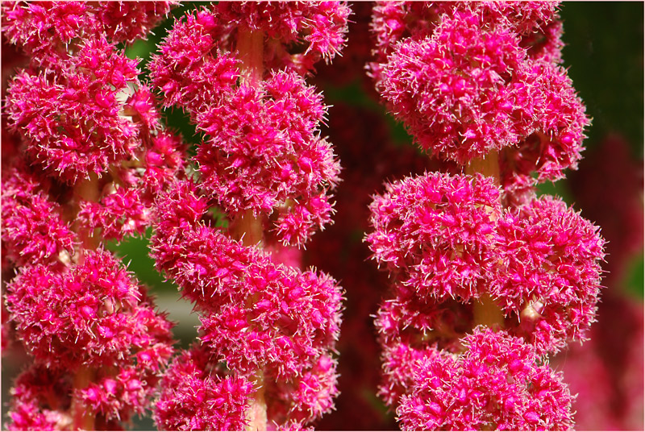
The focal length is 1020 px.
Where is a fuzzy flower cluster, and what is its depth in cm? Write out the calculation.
Pixel: (491, 254)
Edges: (370, 205), (597, 294)
Span in the image = sqrt((597 - 370)**2 + (294 - 205)**2) = 244 px
True span ~ 3.7 cm
Distance from the camera = focal length * true span / span in the image = 1020 * 3.7 / 244 = 15.5 cm
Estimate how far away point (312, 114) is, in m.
0.155
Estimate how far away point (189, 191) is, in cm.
15.7
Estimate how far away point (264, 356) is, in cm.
15.4
